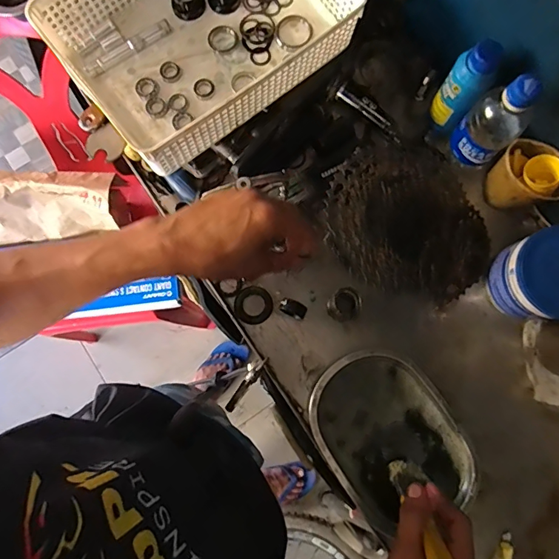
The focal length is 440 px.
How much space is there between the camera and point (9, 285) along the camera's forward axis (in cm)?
35.4

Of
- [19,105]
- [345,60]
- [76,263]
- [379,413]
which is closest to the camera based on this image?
[76,263]

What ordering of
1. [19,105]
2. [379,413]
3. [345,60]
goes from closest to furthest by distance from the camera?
[379,413]
[345,60]
[19,105]

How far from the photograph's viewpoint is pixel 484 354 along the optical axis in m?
0.569

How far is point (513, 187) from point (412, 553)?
41.0 centimetres

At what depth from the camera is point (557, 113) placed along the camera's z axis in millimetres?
493

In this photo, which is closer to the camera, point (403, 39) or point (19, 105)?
point (403, 39)

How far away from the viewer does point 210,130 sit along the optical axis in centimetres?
51.3

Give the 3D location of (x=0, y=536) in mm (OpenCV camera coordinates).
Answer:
(-144, 133, 226)

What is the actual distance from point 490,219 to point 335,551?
3.101 ft

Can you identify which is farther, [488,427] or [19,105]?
[19,105]

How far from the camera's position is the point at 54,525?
223 mm

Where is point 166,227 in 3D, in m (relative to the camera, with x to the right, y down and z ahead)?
(-0.095, -0.044, 0.367)

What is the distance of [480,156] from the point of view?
537 millimetres

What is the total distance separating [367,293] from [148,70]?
409mm

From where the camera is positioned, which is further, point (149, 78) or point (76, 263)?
point (149, 78)

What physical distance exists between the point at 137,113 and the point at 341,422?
0.470m

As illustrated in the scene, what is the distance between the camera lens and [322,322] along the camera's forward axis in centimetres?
56.3

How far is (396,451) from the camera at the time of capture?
53.5 cm

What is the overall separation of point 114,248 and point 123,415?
0.680ft

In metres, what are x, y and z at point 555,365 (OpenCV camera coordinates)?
(0.341, 0.107, 0.541)

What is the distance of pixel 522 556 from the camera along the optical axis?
526mm

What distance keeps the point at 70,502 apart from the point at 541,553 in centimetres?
55.9
